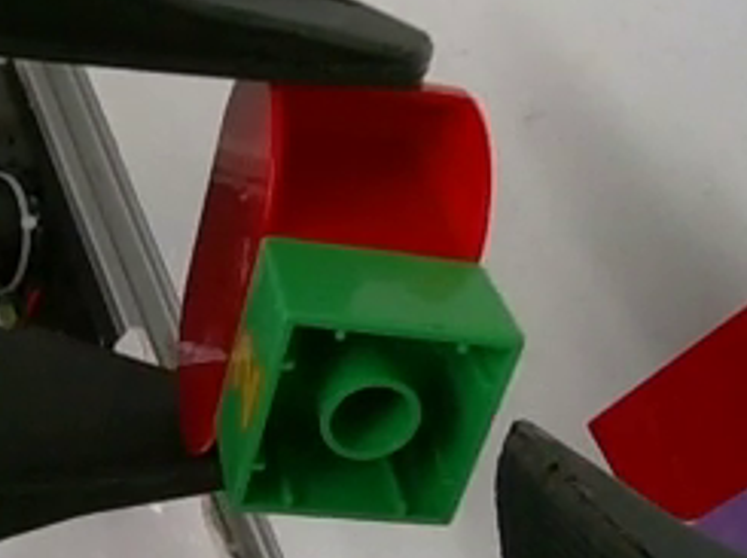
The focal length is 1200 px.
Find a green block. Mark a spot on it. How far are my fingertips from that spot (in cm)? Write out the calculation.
Where the fingertips would meet: at (197, 444), depth ≈ 14.9 cm
Green block: at (373, 367), depth ≈ 14.9 cm
Ahead = object depth - fingertip depth = 14.9 - 14.9 = 0.0 cm
Right of the fingertips ≈ 2.2 cm
Down from the fingertips ≈ -1.0 cm
Straight-line distance = sqrt(ahead^2 + right^2 + down^2) = sqrt(0.0^2 + 2.2^2 + (-1.0)^2) = 2.4 cm
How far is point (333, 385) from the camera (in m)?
0.15
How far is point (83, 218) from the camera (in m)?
0.62
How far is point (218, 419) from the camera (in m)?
0.17
